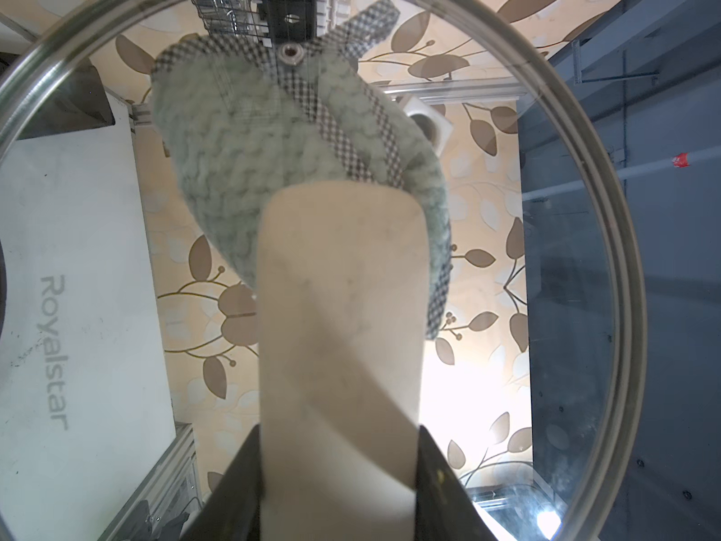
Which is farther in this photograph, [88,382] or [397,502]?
[88,382]

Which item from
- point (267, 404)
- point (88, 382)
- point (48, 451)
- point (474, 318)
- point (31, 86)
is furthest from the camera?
point (474, 318)

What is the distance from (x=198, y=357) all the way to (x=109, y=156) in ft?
1.54

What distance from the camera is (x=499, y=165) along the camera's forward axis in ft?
2.64

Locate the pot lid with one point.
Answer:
(566, 281)

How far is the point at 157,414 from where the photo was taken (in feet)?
2.06

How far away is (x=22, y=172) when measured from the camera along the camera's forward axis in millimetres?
372

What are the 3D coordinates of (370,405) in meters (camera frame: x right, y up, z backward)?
(0.002, -0.031, -0.076)

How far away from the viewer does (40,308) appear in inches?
15.10

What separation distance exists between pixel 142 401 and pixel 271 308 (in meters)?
0.70

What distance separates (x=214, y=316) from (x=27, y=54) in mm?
720

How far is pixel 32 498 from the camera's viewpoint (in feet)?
1.16

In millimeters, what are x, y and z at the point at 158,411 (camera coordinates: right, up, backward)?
(-444, -288, -633)

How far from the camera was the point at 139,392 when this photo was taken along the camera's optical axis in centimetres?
57.4

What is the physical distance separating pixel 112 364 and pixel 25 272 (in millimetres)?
208

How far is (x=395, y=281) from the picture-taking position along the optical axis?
7.5cm

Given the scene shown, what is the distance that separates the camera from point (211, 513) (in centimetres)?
5.9

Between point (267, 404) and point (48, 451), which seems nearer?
point (267, 404)
